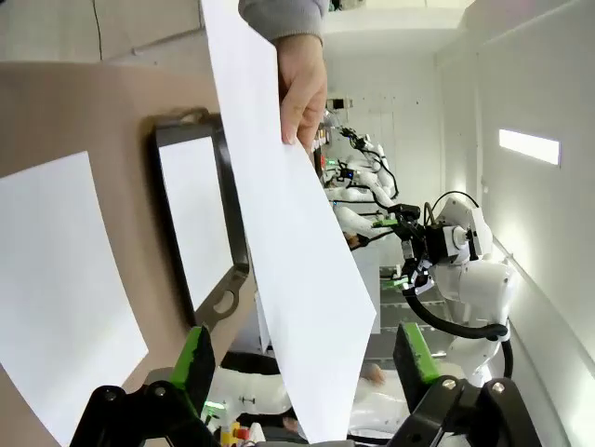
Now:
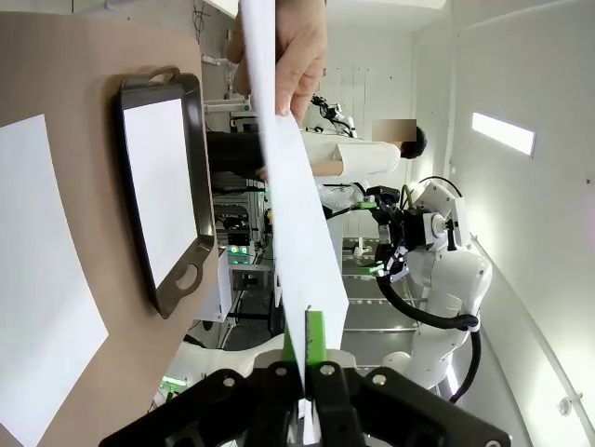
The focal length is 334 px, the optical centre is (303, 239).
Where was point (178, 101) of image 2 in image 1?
[209, 138]
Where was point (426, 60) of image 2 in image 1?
[449, 81]
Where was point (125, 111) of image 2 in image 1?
[161, 148]
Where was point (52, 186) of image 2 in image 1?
[97, 215]
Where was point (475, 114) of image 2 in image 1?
[501, 130]
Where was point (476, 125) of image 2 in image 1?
[503, 141]
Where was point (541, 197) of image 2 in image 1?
[572, 207]
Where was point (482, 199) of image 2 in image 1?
[516, 216]
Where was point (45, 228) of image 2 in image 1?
[90, 251]
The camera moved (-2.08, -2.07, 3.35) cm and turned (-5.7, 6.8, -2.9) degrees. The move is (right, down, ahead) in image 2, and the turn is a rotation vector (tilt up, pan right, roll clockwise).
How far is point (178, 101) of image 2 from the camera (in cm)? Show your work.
In image 1: (209, 138)
Lens distortion: too large to triangulate
Estimated depth ~ 58.6 cm
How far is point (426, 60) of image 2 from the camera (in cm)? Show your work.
In image 1: (449, 81)
Lens distortion: too large to triangulate
Estimated depth ~ 417.9 cm
